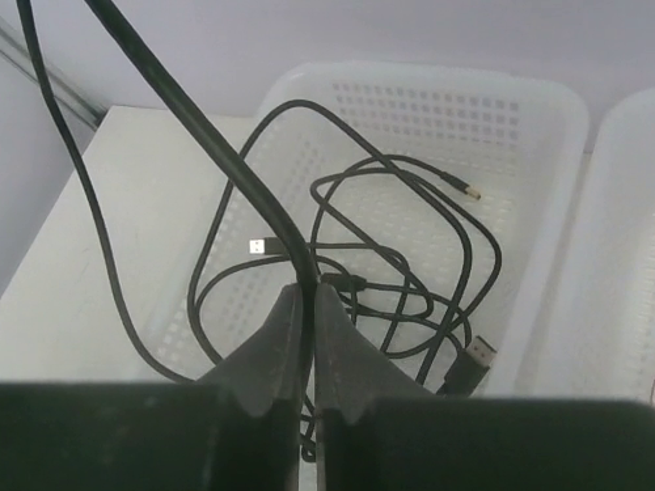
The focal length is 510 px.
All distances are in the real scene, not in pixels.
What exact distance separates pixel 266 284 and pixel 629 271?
0.970 ft

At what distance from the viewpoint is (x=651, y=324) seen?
1.213 feet

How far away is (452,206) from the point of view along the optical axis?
1.490 feet

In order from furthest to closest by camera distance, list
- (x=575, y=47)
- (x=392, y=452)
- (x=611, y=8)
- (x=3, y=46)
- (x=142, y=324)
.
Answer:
1. (x=3, y=46)
2. (x=142, y=324)
3. (x=575, y=47)
4. (x=611, y=8)
5. (x=392, y=452)

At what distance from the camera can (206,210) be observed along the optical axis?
16.69 inches

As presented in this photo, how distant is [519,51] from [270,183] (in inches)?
8.94

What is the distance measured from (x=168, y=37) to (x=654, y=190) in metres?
0.455

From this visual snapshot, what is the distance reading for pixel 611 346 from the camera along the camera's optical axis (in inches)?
14.50

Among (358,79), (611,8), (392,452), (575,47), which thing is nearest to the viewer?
(392,452)

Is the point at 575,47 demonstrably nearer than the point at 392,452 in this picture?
No

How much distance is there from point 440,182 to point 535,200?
0.094 meters

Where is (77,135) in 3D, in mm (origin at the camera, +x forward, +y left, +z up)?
(745, 371, 164)

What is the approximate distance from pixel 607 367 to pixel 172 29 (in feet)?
1.569

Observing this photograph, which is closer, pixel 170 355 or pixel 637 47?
pixel 637 47

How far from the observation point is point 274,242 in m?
0.458

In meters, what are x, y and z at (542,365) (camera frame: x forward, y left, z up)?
(0.292, -0.122, -0.068)

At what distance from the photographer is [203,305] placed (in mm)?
421

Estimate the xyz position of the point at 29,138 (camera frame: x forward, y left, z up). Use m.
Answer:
(0.692, 0.414, 0.149)

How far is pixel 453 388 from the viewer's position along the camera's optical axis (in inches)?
13.03

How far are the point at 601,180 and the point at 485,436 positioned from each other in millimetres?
342

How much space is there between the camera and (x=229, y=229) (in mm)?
433

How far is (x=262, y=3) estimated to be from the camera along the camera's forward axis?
41.4 centimetres

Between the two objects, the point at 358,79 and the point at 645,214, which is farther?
the point at 358,79
